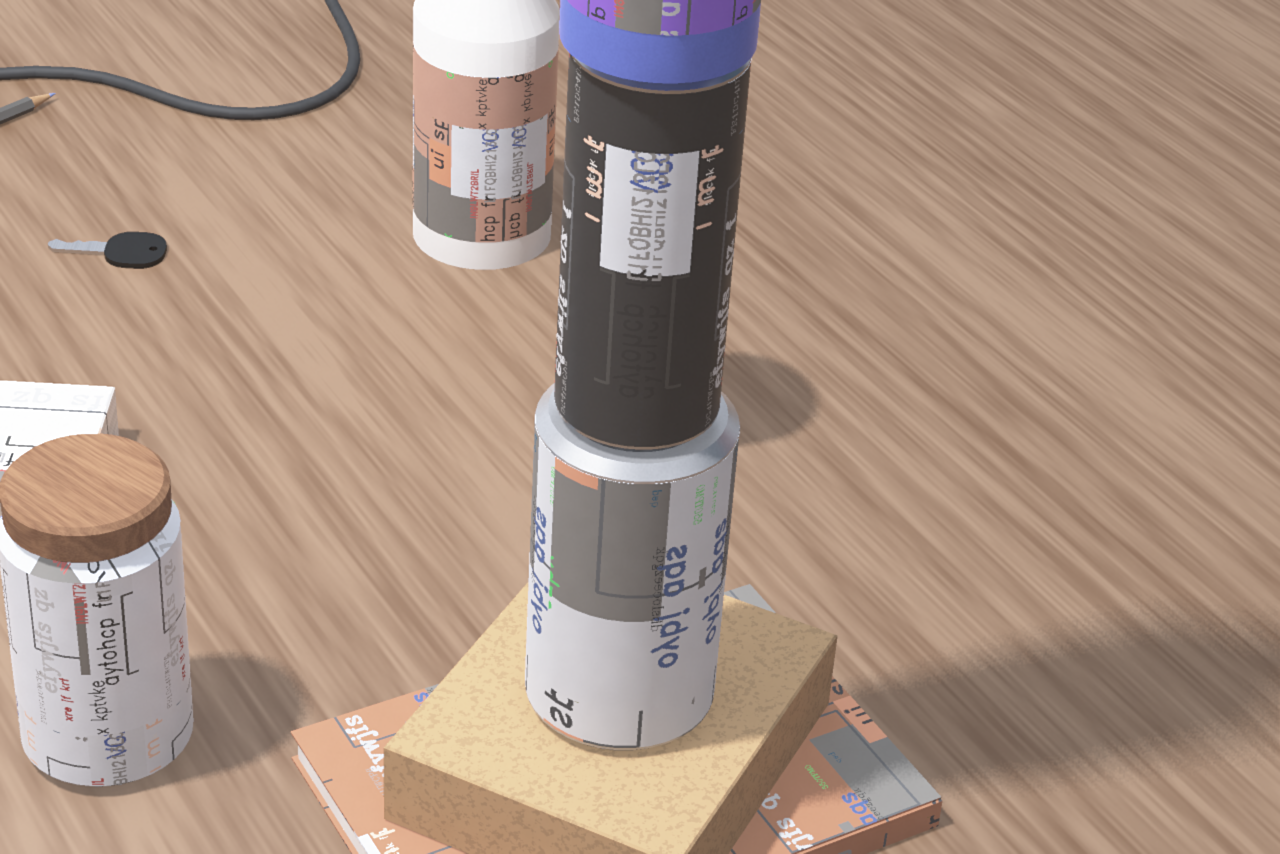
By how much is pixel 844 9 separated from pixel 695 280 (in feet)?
2.34

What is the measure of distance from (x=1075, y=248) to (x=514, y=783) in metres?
0.51

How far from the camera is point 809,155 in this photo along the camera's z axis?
4.251 ft

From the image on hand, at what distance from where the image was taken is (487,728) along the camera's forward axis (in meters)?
0.86

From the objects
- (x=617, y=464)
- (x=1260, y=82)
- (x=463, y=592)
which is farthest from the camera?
(x=1260, y=82)

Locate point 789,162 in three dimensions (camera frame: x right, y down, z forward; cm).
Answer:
(7.6, -13.5, 128.9)

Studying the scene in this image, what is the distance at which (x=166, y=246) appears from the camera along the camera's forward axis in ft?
3.90

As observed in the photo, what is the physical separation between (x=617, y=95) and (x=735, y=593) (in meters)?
0.32

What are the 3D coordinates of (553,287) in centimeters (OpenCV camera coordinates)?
(-4.0, -6.5, 118.1)

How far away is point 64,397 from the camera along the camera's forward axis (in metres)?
1.04

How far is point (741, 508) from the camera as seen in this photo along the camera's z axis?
1052mm

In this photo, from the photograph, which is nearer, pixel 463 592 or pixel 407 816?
pixel 407 816

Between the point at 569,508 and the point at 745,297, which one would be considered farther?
the point at 745,297

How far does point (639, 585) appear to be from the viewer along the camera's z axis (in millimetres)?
811

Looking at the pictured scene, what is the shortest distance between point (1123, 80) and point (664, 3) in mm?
739

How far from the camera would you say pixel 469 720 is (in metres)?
0.87

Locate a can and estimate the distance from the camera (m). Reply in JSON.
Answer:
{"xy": [646, 254], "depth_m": 0.745}

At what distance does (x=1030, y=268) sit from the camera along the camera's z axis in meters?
1.22
